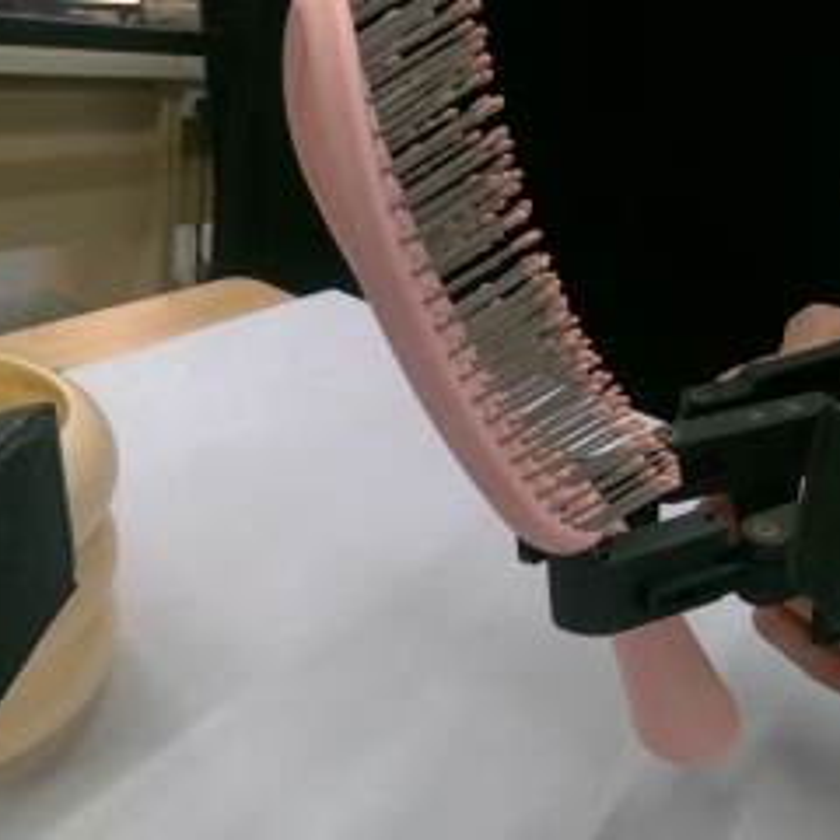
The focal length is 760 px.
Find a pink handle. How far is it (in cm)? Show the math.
Position in the image: (680, 705)
Edge pixels: (631, 708), (718, 679)
Size in pixels = sqrt((718 - 631)^2 + (708 - 679)^2) = 92 px
True size: about 2.5 cm
Distance = focal length * true size / size in pixels = 760 * 2.5 / 92 = 20.7 cm
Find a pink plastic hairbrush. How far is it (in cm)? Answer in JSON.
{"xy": [565, 456], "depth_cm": 15.8}
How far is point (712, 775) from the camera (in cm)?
26.3
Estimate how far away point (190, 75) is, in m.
1.677
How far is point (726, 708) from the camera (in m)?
0.214
